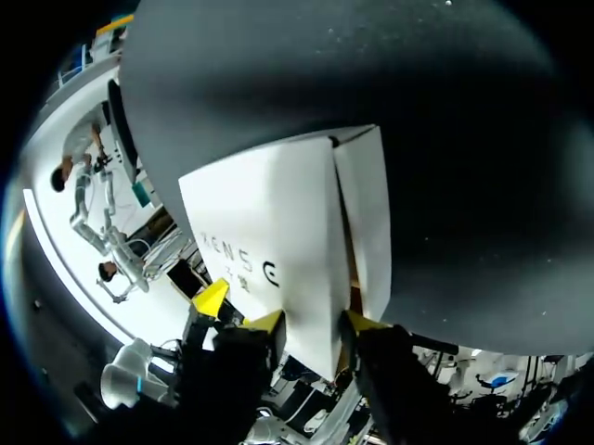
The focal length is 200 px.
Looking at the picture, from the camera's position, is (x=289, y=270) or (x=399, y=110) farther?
(x=289, y=270)

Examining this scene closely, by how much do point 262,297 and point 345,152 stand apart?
0.111 meters

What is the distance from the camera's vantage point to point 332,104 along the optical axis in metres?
0.083

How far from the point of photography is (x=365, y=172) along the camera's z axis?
7.4 centimetres

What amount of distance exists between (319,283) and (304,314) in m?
0.032

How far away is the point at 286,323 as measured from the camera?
122mm

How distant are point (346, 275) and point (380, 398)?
2.32 inches

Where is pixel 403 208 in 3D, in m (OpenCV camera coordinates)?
(0.053, -0.017, 0.101)

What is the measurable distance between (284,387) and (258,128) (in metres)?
5.591

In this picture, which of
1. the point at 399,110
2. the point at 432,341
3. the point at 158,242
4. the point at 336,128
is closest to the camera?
the point at 399,110

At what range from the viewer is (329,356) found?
11.3 cm

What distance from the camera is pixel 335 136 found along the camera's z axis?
61mm

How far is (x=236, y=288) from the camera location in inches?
6.43

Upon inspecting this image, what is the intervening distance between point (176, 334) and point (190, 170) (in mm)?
3571

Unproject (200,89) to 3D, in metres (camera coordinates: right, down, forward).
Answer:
(-0.100, -0.135, 0.117)

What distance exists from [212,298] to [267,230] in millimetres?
115

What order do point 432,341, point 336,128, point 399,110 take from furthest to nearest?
point 432,341, point 336,128, point 399,110

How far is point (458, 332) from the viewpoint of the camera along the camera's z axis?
133 millimetres

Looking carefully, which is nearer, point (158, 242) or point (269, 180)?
point (269, 180)

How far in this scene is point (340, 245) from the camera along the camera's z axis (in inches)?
3.14

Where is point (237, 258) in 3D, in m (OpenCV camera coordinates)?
(-0.053, 0.015, 0.132)

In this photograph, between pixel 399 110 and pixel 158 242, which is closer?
pixel 399 110

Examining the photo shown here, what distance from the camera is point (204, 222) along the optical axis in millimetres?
153
